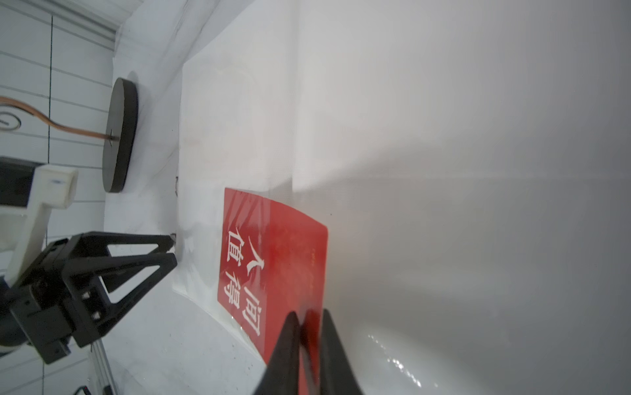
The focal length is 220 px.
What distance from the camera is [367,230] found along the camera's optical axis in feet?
0.375

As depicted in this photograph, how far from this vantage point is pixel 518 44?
0.265 ft

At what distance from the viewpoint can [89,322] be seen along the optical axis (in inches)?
7.24

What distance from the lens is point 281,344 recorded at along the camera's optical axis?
7.3cm

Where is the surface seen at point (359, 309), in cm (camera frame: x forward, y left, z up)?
(11.8, -2.8, -5.6)

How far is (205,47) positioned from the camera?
0.782 ft

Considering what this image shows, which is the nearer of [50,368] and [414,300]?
[414,300]

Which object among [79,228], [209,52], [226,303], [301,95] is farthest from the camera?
[79,228]

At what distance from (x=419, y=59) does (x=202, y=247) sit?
225 millimetres

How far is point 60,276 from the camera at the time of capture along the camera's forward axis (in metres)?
0.180

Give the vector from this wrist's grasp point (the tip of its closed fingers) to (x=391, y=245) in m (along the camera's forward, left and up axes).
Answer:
(0.012, -0.041, 0.029)

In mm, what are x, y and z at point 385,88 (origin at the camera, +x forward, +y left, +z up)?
(109, -39, 50)

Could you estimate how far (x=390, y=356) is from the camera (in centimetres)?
10.9

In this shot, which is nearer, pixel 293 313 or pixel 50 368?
pixel 293 313

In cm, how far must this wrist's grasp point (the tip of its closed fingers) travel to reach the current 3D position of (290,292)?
2.6

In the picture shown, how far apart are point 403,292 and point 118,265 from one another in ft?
0.763

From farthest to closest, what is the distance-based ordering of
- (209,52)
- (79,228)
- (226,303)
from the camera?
(79,228), (209,52), (226,303)

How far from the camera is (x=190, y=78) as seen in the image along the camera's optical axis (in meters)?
0.259

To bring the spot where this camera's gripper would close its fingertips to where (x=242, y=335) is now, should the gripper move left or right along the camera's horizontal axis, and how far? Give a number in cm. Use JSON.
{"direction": "left", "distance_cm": 5.1}

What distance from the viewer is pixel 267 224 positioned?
14.8cm

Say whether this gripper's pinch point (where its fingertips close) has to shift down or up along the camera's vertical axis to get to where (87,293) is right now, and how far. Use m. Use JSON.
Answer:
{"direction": "down", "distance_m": 0.026}

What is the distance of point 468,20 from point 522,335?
0.376 feet

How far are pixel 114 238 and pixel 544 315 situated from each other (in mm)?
332

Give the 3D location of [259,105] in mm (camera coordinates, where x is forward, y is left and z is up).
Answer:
(171, 37, 66)

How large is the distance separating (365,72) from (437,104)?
1.58 inches

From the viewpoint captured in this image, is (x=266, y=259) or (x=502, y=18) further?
(x=266, y=259)

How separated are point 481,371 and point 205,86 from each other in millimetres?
285
